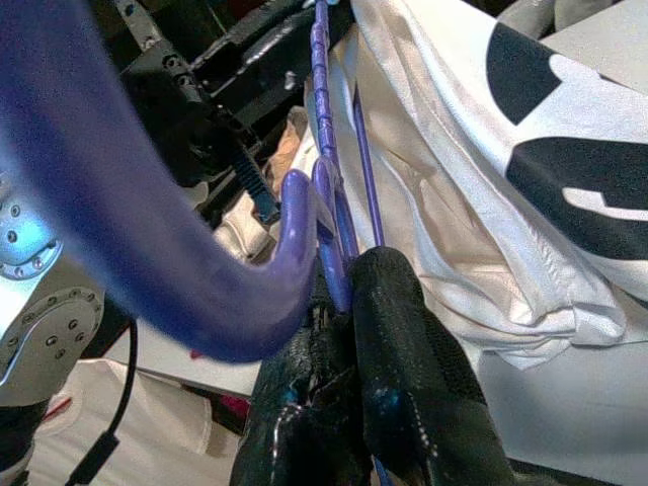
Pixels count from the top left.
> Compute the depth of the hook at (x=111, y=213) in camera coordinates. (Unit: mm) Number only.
46
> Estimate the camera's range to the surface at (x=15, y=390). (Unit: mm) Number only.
205
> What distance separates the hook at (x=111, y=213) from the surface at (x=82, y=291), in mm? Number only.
198
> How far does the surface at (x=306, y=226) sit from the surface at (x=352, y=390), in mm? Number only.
27
